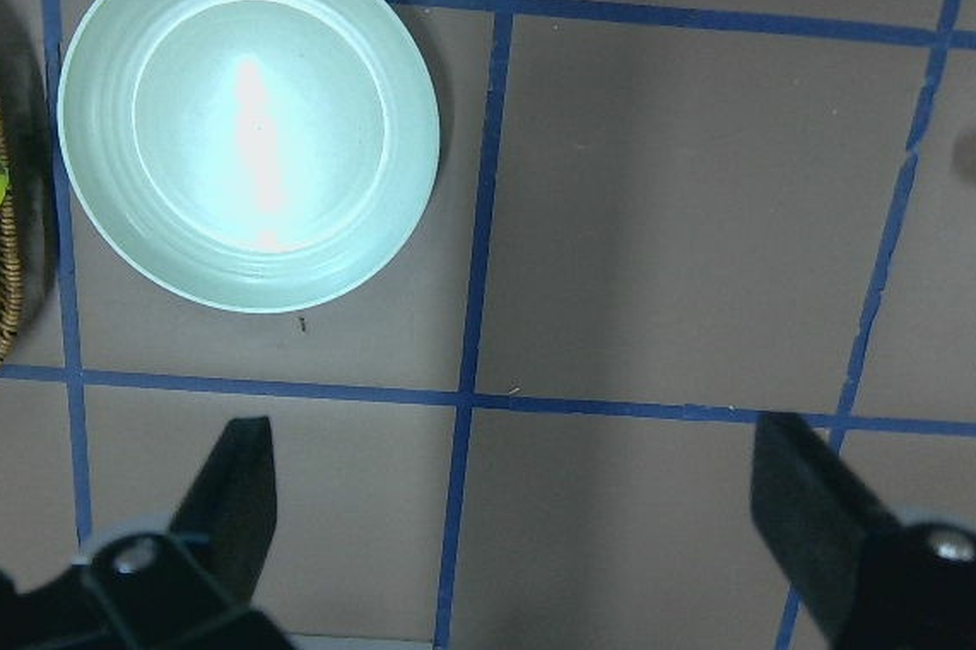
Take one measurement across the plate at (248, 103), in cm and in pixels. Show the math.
Physical size ≈ 19.4 cm
Opposite edges: (58, 124), (436, 124)
Size in the image = 436 - 58 = 378 px
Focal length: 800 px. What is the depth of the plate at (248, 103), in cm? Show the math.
Depth = focal length · physical size / size in the image = 800 · 19.4 / 378 = 41.1 cm
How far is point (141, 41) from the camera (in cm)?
41.1
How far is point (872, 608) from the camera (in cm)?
8.3
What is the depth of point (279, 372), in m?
0.486
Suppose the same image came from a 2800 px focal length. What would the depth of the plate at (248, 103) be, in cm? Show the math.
Depth = focal length · physical size / size in the image = 2800 · 19.4 / 378 = 143.7 cm
